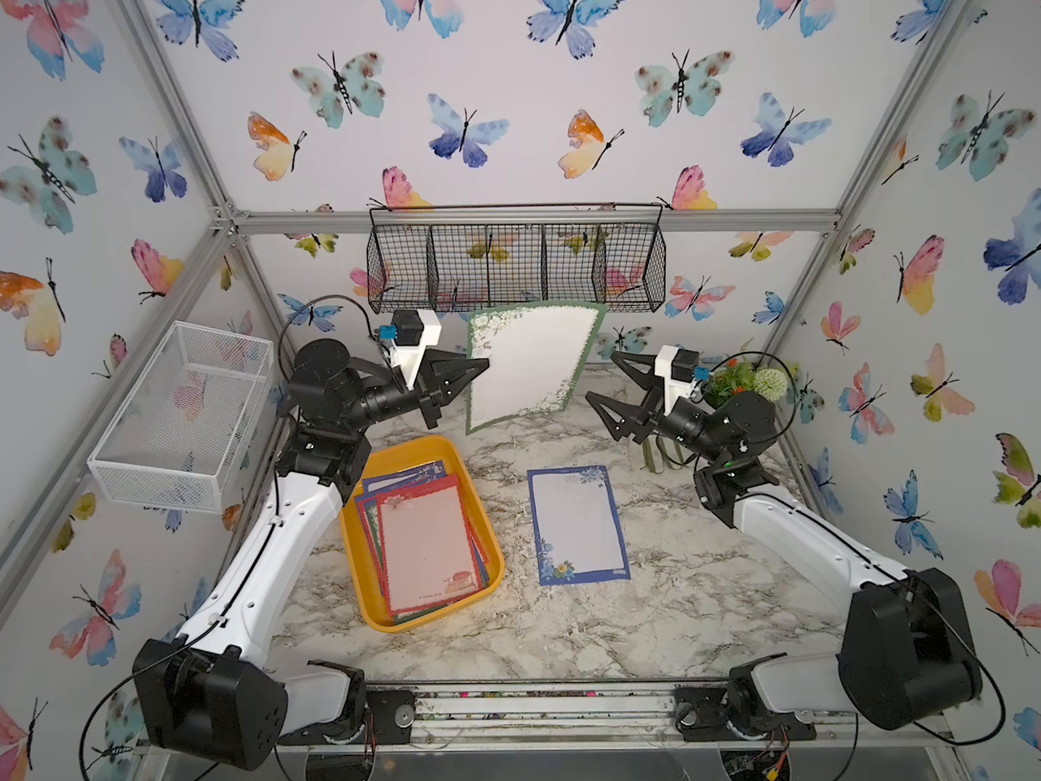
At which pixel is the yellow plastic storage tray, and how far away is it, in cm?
(427, 451), 99.9 cm
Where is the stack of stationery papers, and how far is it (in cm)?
(418, 526), 129.5 cm
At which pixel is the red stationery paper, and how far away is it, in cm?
(421, 525), 130.1 cm
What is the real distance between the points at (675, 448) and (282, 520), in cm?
83.8
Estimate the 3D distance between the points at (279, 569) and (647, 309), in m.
0.79
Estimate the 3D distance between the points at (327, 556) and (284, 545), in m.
0.50
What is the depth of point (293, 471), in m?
0.52
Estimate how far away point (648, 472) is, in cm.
103.7
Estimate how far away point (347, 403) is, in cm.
54.1
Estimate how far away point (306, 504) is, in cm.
49.1
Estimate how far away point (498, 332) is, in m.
0.59
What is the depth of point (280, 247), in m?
1.01
